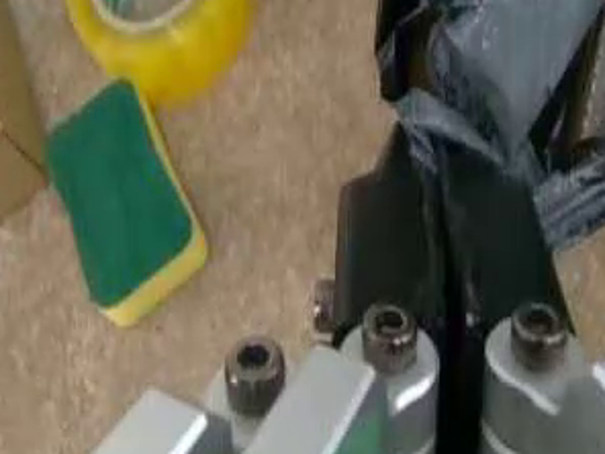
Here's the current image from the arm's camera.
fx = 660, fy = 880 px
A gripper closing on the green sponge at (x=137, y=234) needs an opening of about 68 millimeters.
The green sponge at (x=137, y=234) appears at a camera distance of 401 millimeters.
